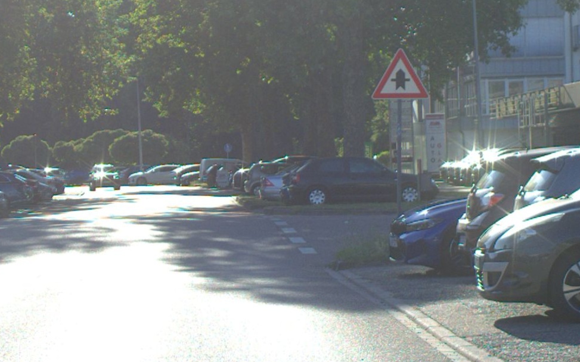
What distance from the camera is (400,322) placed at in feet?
64.5

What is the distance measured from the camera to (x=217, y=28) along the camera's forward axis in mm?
72734

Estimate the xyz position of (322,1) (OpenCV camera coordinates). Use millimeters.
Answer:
(964, -5300, 60697)

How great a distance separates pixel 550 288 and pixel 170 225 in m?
24.6

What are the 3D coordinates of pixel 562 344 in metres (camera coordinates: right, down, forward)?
(2.18, 1.30, 16.48)

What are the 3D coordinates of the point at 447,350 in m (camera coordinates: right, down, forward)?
(1.30, 1.39, 16.87)

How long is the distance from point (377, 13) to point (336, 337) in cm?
5182

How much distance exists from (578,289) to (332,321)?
2982 millimetres

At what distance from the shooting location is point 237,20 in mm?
72054

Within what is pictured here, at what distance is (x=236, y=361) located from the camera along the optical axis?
15906 millimetres

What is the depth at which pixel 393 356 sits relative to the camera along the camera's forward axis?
16.3 meters

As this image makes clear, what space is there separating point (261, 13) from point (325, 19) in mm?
11320

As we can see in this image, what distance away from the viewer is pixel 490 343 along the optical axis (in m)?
17.1

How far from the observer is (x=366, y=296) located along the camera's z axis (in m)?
23.7

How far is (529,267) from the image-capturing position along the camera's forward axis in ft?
58.3

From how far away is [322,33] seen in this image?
2436 inches
